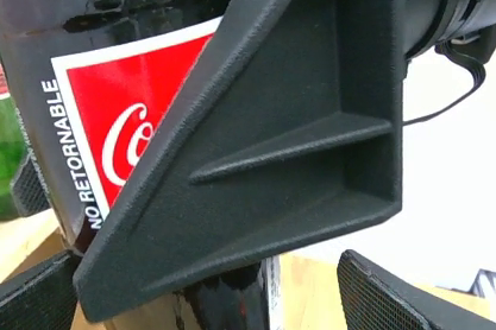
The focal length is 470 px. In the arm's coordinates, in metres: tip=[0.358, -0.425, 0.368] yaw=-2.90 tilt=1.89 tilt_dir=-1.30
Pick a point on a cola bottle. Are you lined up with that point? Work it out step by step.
Cola bottle: at (102, 10)
Spot straight below the gripper: (206, 261)
Gap right in the image: about -0.025 m
Gap up in the image: about -0.018 m (measured in the arm's xy plane; from this camera angle, the point appears above the landing spot)
Image right, in the arm's axes = (cos(yaw), sin(yaw)) = (cos(-2.90), sin(-2.90)) = (-0.971, -0.239)
Image up, in the arm's axes = (-sin(yaw), cos(yaw)) = (0.239, -0.971)
Move = gap right * image right + gap up * image up = -0.025 * (-0.971, -0.239) + (-0.018) * (0.239, -0.971) = (0.020, 0.023) m
Target = tip + move = (0.358, -0.425) + (0.020, 0.023) = (0.378, -0.402) m
Distance to move = sqrt(0.020^2 + 0.023^2) = 0.030 m
Lined up (within 0.02 m)? 0.030 >= 0.02, so no
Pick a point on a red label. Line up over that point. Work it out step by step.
Red label: at (119, 89)
Spot straight below the gripper: (206, 261)
Gap right in the image: about -0.021 m
Gap up in the image: about -0.019 m (measured in the arm's xy plane; from this camera angle, the point appears above the landing spot)
Image right, in the arm's axes = (cos(yaw), sin(yaw)) = (cos(-2.90), sin(-2.90)) = (-0.971, -0.239)
Image up, in the arm's axes = (-sin(yaw), cos(yaw)) = (0.239, -0.971)
Move = gap right * image right + gap up * image up = -0.021 * (-0.971, -0.239) + (-0.019) * (0.239, -0.971) = (0.016, 0.023) m
Target = tip + move = (0.358, -0.425) + (0.016, 0.023) = (0.374, -0.402) m
Distance to move = sqrt(0.016^2 + 0.023^2) = 0.028 m
Lined up before moving (within 0.02 m)? 0.028 >= 0.02, so no
